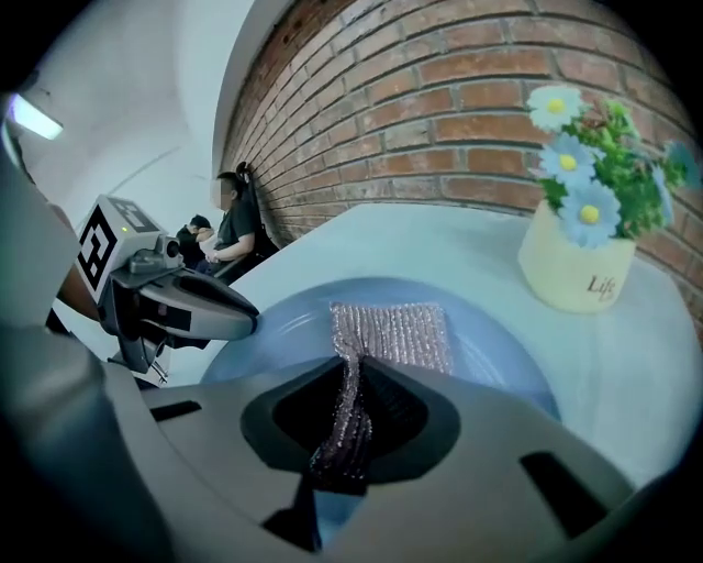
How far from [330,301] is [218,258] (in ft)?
3.58

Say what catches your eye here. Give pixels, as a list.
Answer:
- silvery mesh scrubber (401, 329)

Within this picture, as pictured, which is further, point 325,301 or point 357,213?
point 357,213

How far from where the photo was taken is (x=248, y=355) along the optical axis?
0.443 ft

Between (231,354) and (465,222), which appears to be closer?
(231,354)

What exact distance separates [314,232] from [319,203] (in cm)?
32.3

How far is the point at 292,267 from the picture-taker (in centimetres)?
28.6

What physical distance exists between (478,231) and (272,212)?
4.074ft

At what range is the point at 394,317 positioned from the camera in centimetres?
12.2

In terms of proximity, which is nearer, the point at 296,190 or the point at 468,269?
the point at 468,269

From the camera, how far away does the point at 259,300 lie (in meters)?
0.24

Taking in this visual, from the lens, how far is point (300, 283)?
0.791ft

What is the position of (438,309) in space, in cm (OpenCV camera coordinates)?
(6.6, 2.5, 12.0)

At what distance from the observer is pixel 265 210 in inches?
47.09

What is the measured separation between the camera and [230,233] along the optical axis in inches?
34.86

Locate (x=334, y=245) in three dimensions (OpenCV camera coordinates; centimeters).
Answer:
(-3.6, -5.9, 30.8)

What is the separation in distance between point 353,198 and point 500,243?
17.21 inches

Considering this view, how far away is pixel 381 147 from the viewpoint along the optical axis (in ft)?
1.11
